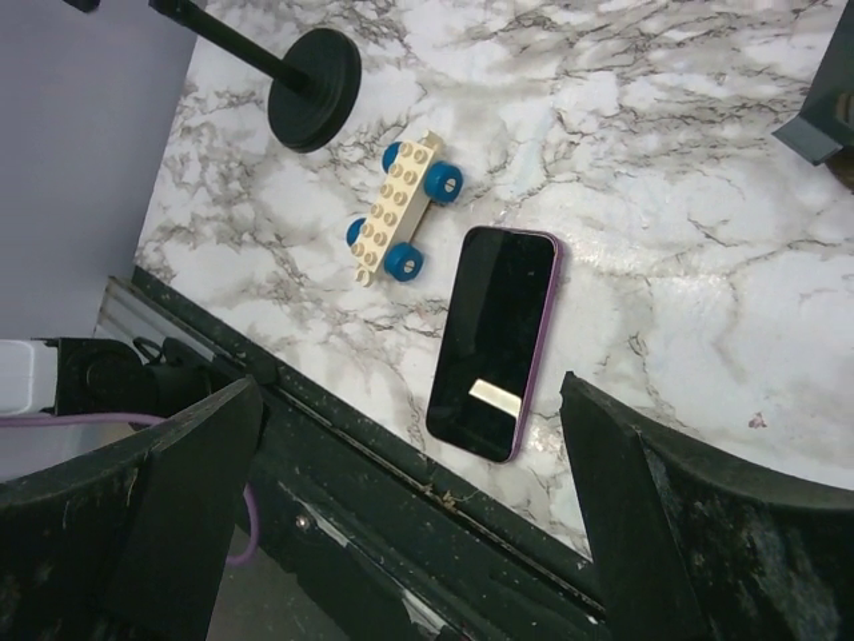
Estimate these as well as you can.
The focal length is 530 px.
Q1. If the gripper stays perfectly still, does the phone have to move to the right to line up with it? Reply YES or NO.
A1. NO.

Q2. Is the toy brick car more than 0.6 metres from the gripper's fingertips in a straight line? Reply YES or NO.
A2. NO.

